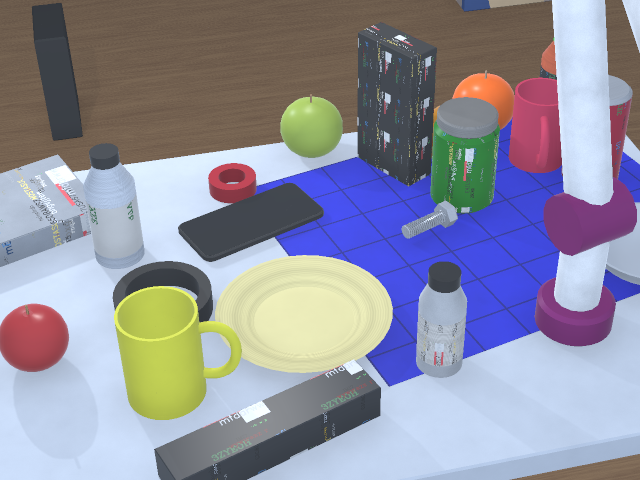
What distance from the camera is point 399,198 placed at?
4.288ft

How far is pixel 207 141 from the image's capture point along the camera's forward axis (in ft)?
9.131

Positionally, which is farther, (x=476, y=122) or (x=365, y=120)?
(x=365, y=120)

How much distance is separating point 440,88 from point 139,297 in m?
2.045

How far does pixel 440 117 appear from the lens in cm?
122.7

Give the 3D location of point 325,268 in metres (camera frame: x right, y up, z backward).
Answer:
(0.006, -0.030, -1.188)

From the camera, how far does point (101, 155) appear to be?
3.763 feet

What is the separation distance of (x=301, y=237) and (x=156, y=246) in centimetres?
16.1

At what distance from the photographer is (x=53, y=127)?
2.772 metres

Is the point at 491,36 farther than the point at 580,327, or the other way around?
the point at 491,36

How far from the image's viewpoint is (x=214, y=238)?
1.239 meters

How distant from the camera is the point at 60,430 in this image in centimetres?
102.9

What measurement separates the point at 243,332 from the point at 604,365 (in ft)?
1.156

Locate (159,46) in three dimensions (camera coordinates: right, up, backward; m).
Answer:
(-0.454, 0.548, -3.183)

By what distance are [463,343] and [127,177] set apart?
38.8cm

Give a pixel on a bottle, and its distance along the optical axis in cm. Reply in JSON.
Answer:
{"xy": [112, 209], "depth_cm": 116.6}

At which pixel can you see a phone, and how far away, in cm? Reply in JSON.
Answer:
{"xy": [250, 221], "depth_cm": 126.3}

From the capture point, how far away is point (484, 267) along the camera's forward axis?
3.949ft

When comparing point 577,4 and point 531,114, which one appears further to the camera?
point 531,114
